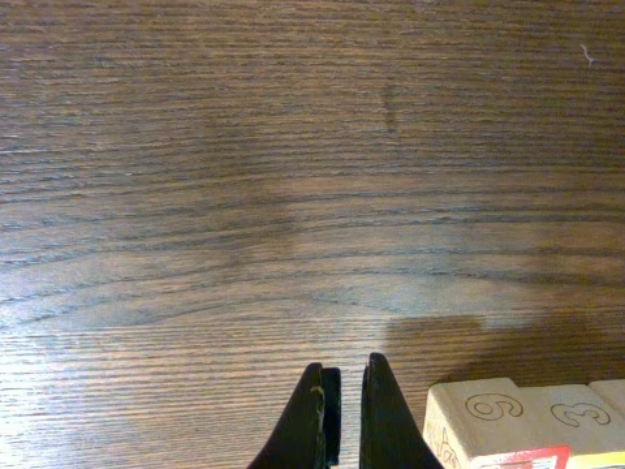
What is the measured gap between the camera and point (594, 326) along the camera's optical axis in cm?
13.7

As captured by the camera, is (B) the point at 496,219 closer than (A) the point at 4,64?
No

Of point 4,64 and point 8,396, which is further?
point 8,396

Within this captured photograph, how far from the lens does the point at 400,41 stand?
4.11 inches

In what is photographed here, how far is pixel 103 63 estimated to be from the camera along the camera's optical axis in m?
0.100

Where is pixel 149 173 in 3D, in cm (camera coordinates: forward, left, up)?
(10.8, 4.1, 1.5)

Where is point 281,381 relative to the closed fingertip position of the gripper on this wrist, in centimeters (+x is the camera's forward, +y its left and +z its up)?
(3.5, 1.3, -1.1)

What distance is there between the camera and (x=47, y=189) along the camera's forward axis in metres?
0.107

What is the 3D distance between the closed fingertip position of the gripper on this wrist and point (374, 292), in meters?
0.037

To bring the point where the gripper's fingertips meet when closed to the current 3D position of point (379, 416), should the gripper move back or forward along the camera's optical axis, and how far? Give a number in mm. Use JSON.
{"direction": "back", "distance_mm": 24}

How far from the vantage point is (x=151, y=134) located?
0.106 m

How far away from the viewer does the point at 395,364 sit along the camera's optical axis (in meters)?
0.133

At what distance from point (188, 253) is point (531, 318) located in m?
0.108

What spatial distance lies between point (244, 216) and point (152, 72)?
0.041 metres

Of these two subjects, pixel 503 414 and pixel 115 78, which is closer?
pixel 115 78

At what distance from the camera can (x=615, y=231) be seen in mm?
127

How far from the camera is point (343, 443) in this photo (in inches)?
5.54

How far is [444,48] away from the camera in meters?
0.106

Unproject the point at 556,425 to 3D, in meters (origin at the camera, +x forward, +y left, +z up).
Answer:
(0.123, -0.074, -0.058)

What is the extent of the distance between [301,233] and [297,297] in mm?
19

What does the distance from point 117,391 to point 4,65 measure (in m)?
0.089

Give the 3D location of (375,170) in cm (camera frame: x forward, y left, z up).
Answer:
(11.4, -1.7, 1.7)

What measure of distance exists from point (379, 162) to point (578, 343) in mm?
96

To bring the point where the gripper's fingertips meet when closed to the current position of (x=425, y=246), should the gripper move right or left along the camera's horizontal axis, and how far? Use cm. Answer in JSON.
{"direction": "right", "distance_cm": 2.9}
